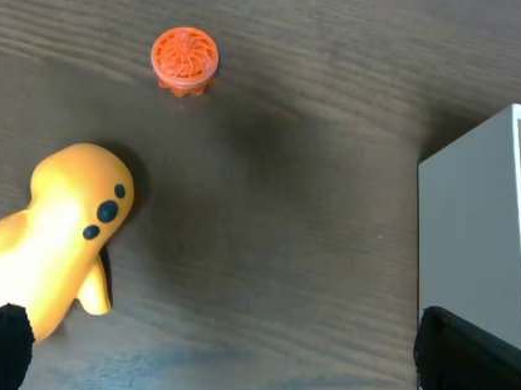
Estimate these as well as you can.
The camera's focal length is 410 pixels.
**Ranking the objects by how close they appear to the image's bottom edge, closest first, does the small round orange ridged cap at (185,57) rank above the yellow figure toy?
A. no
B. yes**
A.

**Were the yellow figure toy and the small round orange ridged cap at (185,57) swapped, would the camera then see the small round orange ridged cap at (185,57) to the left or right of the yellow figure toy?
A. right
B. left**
B.

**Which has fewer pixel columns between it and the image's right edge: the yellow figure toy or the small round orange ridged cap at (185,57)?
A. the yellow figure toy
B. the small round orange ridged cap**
B.

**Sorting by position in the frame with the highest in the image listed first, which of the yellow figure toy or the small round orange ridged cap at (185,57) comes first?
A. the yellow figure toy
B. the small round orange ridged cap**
B.

